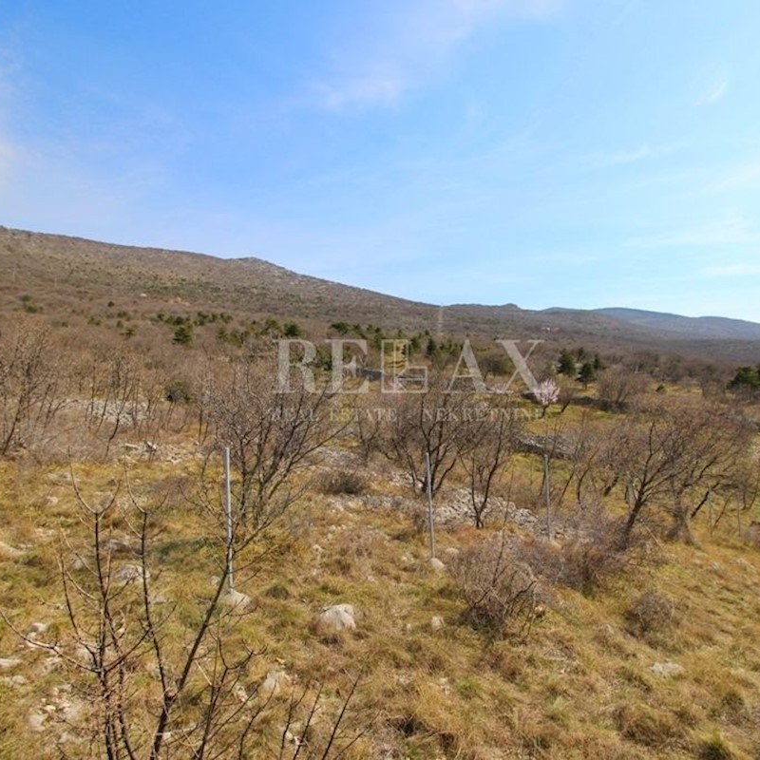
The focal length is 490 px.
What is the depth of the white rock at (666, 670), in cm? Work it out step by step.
Opposite edges: (649, 667), (683, 671)
Physical size ≈ 37.0 cm
Size in pixels = √((683 - 649)² + (671 - 667)²) = 34 px
Depth = focal length × physical size / size in pixels = 490 × 37.0 / 34 = 533.2 cm
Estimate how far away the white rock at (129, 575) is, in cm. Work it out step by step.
Opposite edges: (114, 577), (144, 571)
Physical size ≈ 31.3 cm
Size in pixels = √((144 - 114)² + (577 - 571)²) = 31 px
Depth = focal length × physical size / size in pixels = 490 × 31.3 / 31 = 494.7 cm
